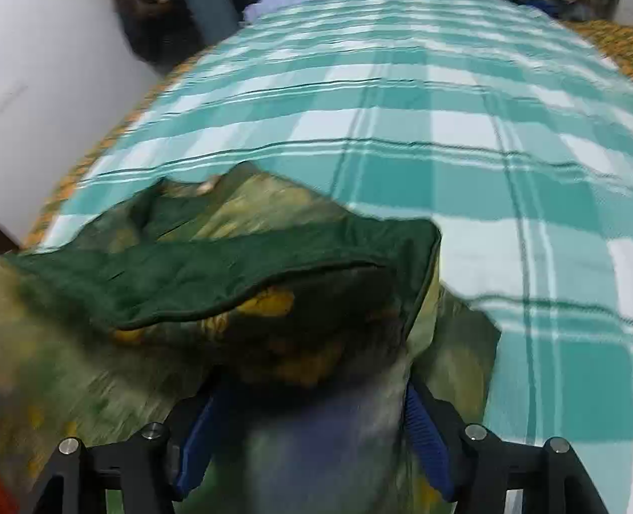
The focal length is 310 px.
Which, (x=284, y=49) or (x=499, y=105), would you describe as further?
(x=284, y=49)

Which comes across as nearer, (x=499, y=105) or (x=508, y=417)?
(x=508, y=417)

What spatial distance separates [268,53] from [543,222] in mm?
753

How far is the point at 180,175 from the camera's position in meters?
0.403

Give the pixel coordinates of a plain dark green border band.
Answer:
(197,276)

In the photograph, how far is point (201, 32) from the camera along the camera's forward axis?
1.854m

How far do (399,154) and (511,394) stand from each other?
0.246 m

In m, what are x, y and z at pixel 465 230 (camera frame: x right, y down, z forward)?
(0.118, -0.023, 0.228)

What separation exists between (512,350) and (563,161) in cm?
23.9

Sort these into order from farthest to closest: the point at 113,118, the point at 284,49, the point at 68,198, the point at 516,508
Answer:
the point at 113,118, the point at 284,49, the point at 68,198, the point at 516,508

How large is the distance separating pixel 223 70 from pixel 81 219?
51.9 cm

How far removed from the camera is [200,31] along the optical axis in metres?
1.857

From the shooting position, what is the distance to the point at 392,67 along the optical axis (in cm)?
44.7

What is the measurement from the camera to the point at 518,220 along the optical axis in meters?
0.221

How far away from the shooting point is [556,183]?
234mm

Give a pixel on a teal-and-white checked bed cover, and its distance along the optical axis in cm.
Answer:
(468,151), 28.5 cm

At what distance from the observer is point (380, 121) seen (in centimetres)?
34.9

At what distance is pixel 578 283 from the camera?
17.3 centimetres

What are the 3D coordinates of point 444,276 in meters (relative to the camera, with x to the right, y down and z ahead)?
(0.091, 0.012, 0.210)
